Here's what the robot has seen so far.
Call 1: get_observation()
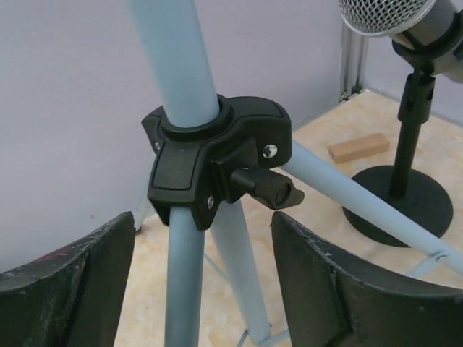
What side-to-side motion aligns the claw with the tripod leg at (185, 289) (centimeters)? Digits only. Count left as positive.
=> 0.5
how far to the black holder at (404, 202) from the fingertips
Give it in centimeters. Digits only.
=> 29.6
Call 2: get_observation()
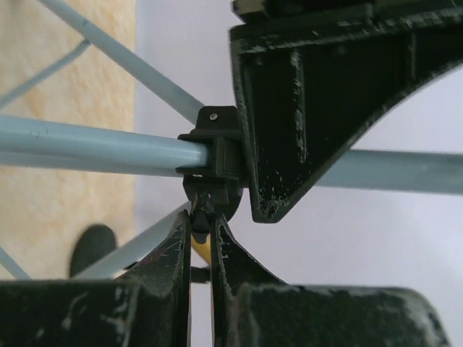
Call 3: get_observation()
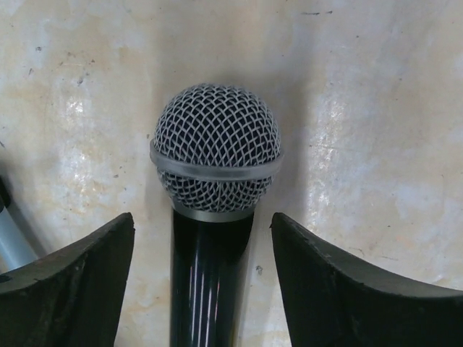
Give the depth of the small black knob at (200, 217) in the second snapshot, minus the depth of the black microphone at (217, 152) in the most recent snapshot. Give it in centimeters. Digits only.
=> 2.5
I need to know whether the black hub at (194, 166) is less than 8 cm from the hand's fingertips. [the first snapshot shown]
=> yes
